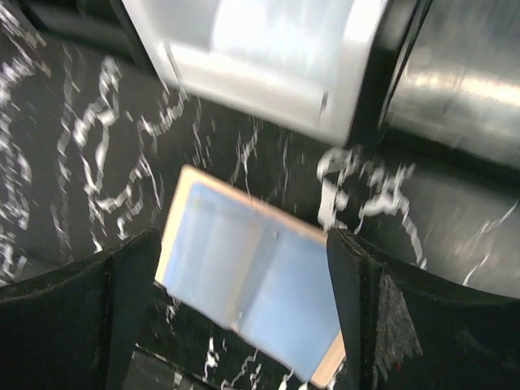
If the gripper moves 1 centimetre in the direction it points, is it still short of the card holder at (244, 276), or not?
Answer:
yes
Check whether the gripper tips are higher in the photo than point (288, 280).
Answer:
yes
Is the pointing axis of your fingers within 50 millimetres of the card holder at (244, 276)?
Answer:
no
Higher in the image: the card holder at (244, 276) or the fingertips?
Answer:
the fingertips
